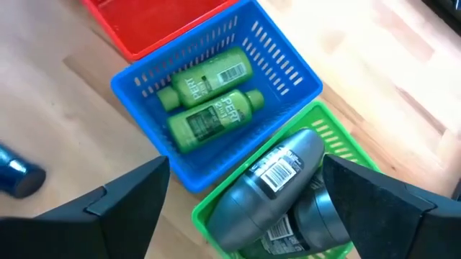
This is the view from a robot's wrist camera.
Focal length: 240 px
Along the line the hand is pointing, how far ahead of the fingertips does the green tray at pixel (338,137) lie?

Something like 10.8 centimetres.

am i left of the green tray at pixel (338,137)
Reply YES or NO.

YES

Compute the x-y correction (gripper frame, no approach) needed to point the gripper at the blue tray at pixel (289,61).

Aligning the claw with the blue tray at pixel (289,61) in the end effector's frame takes 4.7 centimetres to the right and 3.7 centimetres up.

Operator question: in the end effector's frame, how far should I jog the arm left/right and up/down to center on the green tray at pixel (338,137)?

You'd move 9.1 centimetres to the right and 2.8 centimetres down.

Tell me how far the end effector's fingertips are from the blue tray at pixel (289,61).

The gap is 15.4 centimetres.

